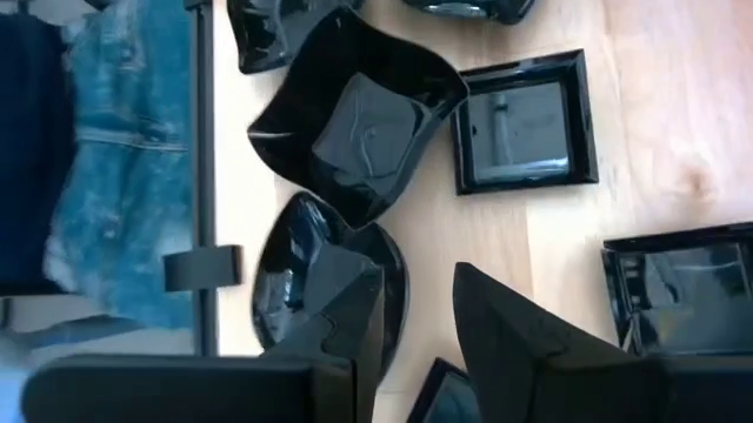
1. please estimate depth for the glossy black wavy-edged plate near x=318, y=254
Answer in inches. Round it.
8 in
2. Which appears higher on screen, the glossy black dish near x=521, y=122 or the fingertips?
the glossy black dish near x=521, y=122
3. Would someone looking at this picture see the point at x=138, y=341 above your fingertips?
no
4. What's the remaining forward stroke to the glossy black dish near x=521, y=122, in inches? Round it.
4 in
